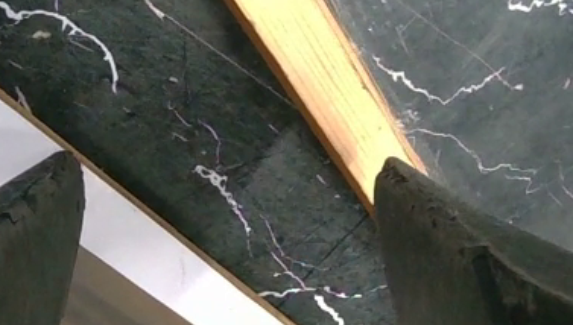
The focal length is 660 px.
Prompt: The spot at <9, 2> or the spot at <172, 222>, which one's closer?
Response: the spot at <9, 2>

Prompt: The spot at <491, 258> or the spot at <292, 43>, which one's closer?
Response: the spot at <491, 258>

Prompt: The spot at <43, 222> or the spot at <175, 268>, which one's closer?
Response: the spot at <43, 222>

Prompt: Estimate depth: the spot at <6, 172>.
Response: approx. 0.148 m

Prompt: Compute the norm of the vector from the spot at <43, 222> to the spot at <172, 222>.
Response: approx. 0.061 m

Prompt: Can you estimate how far the spot at <9, 2> is from the spot at <491, 258>?
Response: approx. 0.108 m

